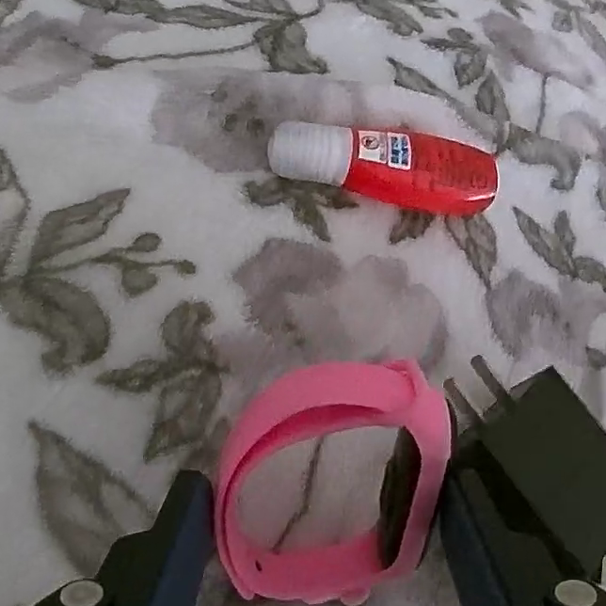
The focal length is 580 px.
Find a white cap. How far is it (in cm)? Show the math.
Location: (300, 151)
Edge pixels: (268, 145), (350, 158)
Apparent size = √((350 − 268)² + (158 − 145)²) = 83 px
True size ≈ 2.5 cm
Distance = focal length × true size / apparent size = 580 × 2.5 / 83 = 17.5 cm
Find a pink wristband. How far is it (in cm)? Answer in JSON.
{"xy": [326, 398], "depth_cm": 10.8}
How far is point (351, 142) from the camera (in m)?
0.169
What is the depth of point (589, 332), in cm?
19.5
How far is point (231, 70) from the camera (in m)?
0.178
